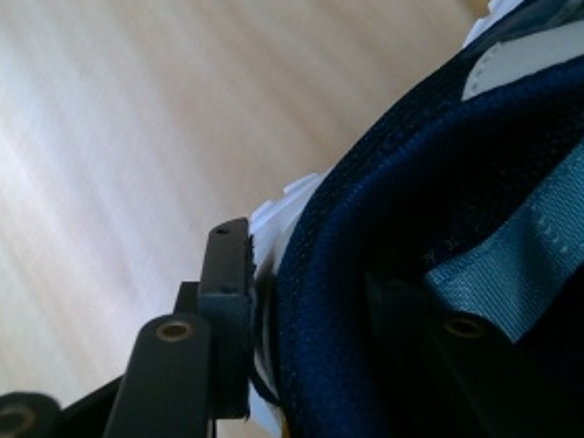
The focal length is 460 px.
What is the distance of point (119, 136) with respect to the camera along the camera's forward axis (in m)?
0.191

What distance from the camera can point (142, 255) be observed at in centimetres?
18.9

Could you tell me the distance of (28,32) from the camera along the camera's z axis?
7.55 inches

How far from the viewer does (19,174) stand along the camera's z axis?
188 millimetres

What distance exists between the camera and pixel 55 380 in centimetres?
18.5

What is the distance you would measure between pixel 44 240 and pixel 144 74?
85 millimetres

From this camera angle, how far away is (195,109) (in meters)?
0.193

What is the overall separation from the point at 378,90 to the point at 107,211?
0.127 meters

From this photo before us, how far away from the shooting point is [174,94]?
19.3 cm

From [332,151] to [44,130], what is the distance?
0.126 m

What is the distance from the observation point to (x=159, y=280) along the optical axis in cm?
18.9

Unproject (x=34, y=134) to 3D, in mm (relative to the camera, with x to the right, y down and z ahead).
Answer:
(-113, -37, 190)

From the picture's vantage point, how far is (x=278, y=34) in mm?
197

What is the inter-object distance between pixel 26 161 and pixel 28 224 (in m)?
0.028

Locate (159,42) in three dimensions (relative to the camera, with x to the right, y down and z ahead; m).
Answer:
(-0.058, -0.077, 0.194)

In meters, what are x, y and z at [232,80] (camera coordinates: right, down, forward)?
(-0.026, -0.060, 0.195)

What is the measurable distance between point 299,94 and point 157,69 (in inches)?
2.47
